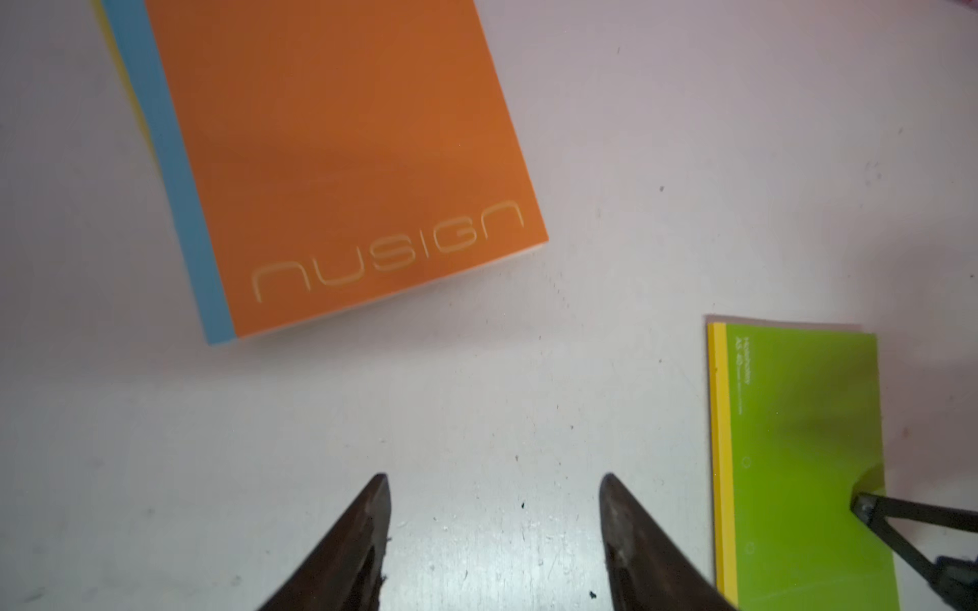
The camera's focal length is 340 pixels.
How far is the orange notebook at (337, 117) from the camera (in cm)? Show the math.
Real size ~ 15.1 cm
Edges: (161, 174), (494, 68)
Size in the image = sqrt((494 - 161)**2 + (174 - 68)**2) = 349 px
Distance = focal length * real size / size in the image = 340 * 15.1 / 349 = 14.7 cm
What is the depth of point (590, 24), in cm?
22.8
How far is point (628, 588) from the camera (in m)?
0.079
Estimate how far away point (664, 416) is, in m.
0.210
